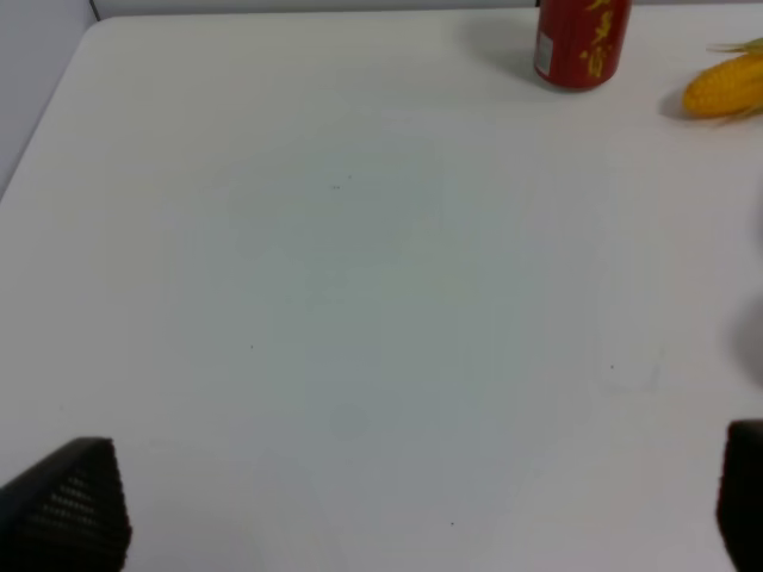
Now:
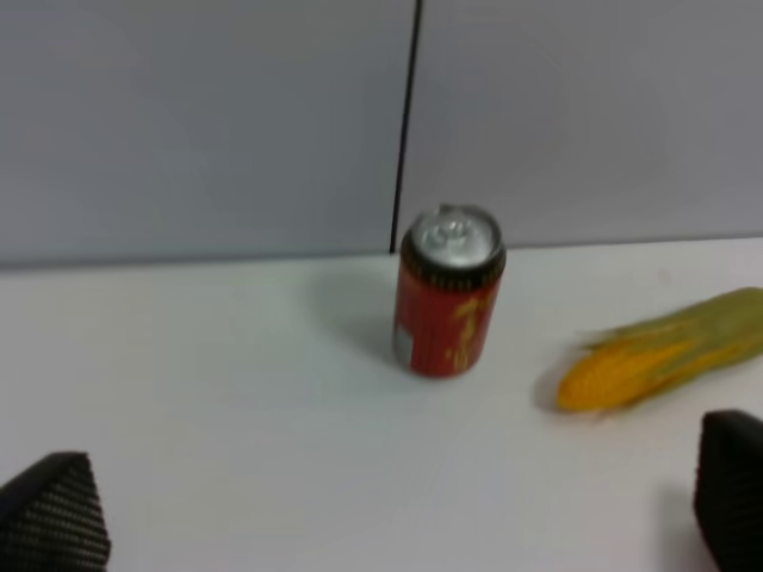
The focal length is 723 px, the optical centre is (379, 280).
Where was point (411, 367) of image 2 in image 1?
[551, 80]
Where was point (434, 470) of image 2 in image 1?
[568, 140]
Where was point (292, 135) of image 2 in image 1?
out of view
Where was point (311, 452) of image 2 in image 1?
[464, 129]
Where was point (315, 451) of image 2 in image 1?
[467, 128]
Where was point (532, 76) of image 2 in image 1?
out of view
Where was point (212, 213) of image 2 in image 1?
out of view
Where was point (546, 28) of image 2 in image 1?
out of view
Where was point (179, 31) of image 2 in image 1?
out of view
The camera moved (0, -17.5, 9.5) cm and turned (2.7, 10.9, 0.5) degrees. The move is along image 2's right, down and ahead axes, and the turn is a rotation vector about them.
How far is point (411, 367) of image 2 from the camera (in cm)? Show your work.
In image 1: (551, 80)
Lens distortion: small
With the camera's turn undone = (551, 80) rotated by (-2.7, -10.9, -0.5) degrees = (408, 120)
Parallax in y = 120 - 367 = -247 px
Pixels from centre = 120 - 280 = -160 px
Depth = (focal length × move down - pixels from centre × move ahead) / parallax = (723 × (-17.5) - (-160) × 9.5) / (-247) = (-12652.5 - (-1520)) / (-247) = -11132.5 / (-247) = 45.1 cm
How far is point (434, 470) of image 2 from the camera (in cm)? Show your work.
In image 1: (568, 140)
Lens distortion: small
With the camera's turn undone = (568, 140) rotated by (-2.7, -10.9, -0.5) degrees = (424, 178)
Parallax in y = 178 - 470 = -292 px
Pixels from centre = 178 - 280 = -102 px
Depth = (focal length × move down - pixels from centre × move ahead) / parallax = (723 × (-17.5) - (-102) × 9.5) / (-292) = (-12652.5 - (-969)) / (-292) = -11683.5 / (-292) = 40.0 cm
